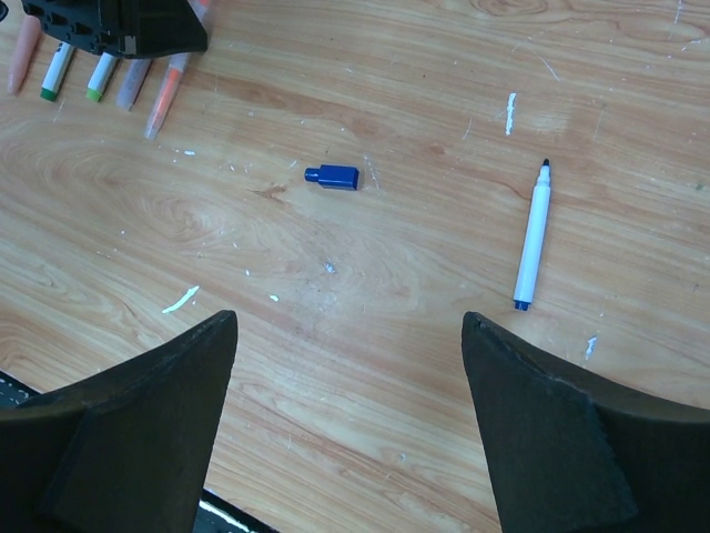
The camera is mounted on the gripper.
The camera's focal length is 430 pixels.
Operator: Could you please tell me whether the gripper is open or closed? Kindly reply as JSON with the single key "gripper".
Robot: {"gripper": "open"}
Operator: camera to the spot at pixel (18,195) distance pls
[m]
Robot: 0.350
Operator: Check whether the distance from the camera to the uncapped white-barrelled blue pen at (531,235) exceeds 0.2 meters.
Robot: Yes.
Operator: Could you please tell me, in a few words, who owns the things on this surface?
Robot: Sorry, the photo can't show that.
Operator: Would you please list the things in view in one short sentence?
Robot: There is an uncapped white marker, a loose blue cap, several other pens, some black equipment and two dark gripper jaws over a wood-grain surface with white specks.
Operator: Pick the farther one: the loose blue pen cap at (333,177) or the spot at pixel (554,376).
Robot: loose blue pen cap at (333,177)
